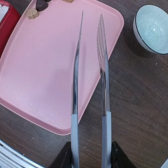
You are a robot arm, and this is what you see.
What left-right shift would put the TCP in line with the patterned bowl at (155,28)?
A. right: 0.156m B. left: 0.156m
A
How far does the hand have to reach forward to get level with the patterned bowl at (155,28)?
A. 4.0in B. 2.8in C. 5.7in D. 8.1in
D
